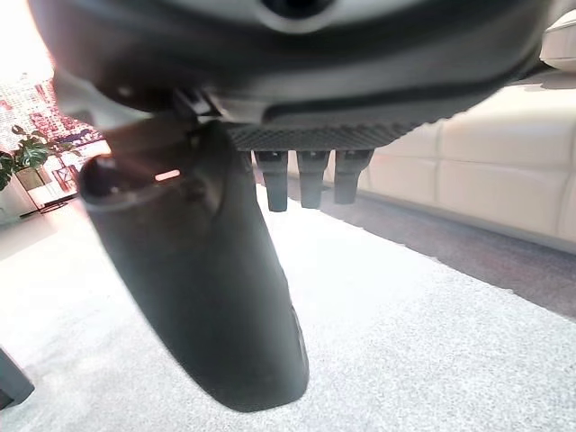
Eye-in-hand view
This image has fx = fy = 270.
### Distance of the spot at pixel (246, 134) from the lens?
A) 4 cm
B) 7 cm
B

### Which one is less deep in the scene, the spot at pixel (454, 159) or the spot at pixel (207, 284)?
A) the spot at pixel (454, 159)
B) the spot at pixel (207, 284)
B

### What is the distance between the camera and the spot at pixel (169, 269)?
A) 4 cm
B) 6 cm
C) 2 cm
D) 3 cm
B

### Distance of the spot at pixel (169, 269) relative to the spot at pixel (207, 284) (centimeters)?
1 cm

### Is the camera more than 5.5 cm away from the spot at pixel (205, 343)?
A) No
B) Yes
B

